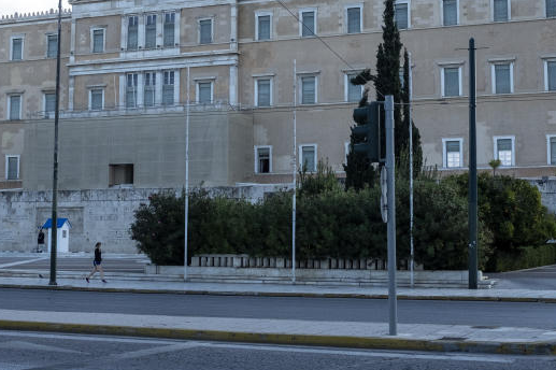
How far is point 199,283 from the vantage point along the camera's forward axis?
103ft

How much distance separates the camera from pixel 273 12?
63.5 meters

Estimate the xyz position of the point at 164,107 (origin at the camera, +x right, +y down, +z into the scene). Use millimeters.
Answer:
(-7706, -5269, 62823)

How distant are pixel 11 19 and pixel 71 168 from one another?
1396 cm

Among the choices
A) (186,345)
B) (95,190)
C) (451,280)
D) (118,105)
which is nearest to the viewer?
(186,345)

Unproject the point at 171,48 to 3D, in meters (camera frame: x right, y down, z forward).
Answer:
(-7.43, -9.49, 64.69)

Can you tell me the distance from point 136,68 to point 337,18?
14.7 metres

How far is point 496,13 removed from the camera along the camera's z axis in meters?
58.8

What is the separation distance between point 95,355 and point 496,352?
5486 mm

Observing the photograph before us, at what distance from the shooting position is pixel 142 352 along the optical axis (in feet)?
43.3

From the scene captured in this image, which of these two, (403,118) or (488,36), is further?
(488,36)

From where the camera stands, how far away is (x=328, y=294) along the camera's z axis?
2611 centimetres

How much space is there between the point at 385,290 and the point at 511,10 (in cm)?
3612

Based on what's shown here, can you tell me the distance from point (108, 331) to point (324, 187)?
20503 millimetres

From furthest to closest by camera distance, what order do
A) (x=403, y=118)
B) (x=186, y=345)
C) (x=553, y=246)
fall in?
1. (x=553, y=246)
2. (x=403, y=118)
3. (x=186, y=345)

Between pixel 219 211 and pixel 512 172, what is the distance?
28927 mm

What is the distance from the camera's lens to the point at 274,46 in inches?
2495

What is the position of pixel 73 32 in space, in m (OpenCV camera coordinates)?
(-15.05, -11.21, 67.81)

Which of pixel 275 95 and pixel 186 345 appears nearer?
pixel 186 345

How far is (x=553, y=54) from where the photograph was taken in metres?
57.7

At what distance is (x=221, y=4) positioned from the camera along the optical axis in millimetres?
63949

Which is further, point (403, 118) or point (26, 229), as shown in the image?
point (26, 229)

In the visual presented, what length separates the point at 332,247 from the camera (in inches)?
1230
